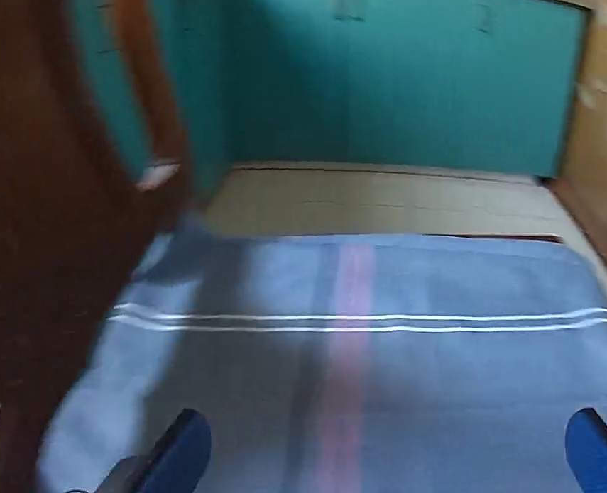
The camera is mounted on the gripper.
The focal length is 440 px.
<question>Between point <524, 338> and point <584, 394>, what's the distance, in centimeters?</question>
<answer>6.8 cm.</answer>
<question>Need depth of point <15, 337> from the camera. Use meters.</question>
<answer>0.192 m.</answer>
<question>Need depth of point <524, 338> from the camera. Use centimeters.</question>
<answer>30.0 cm.</answer>
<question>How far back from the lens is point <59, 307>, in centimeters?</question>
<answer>23.1 cm.</answer>
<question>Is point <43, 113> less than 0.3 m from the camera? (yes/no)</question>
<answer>Yes.</answer>
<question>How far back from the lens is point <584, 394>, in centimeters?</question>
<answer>24.6 cm.</answer>
